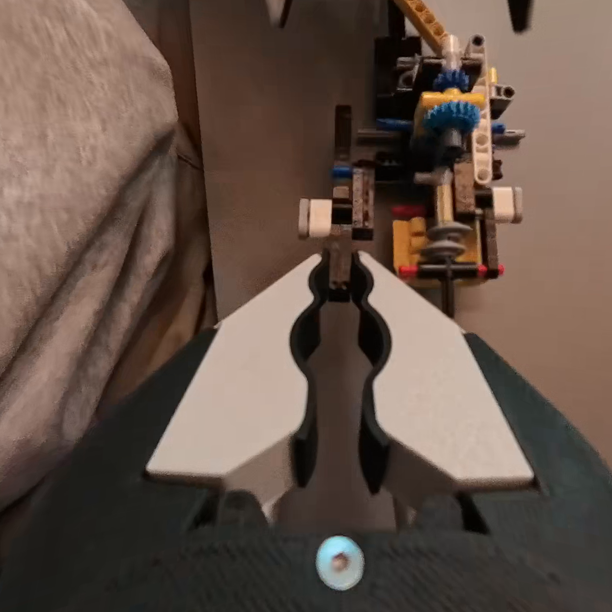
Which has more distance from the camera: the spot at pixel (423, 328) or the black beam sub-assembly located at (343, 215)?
The black beam sub-assembly located at (343, 215).
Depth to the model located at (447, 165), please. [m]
0.157 metres.
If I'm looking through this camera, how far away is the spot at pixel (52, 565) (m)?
0.058 metres.
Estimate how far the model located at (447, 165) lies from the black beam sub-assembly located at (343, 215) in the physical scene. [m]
0.052 metres.
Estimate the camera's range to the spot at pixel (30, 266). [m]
0.148 metres.
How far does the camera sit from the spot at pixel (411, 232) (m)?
0.174 metres.
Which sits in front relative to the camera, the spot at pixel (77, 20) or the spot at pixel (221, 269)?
The spot at pixel (77, 20).
